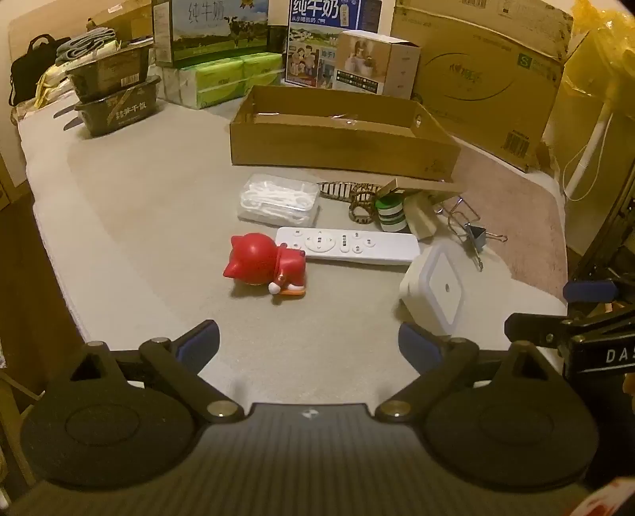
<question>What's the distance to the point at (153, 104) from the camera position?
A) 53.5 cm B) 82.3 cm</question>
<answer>A</answer>
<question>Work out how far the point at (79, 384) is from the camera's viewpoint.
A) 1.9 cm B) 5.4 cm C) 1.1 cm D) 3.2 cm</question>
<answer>B</answer>
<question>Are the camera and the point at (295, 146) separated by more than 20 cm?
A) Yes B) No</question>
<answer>A</answer>
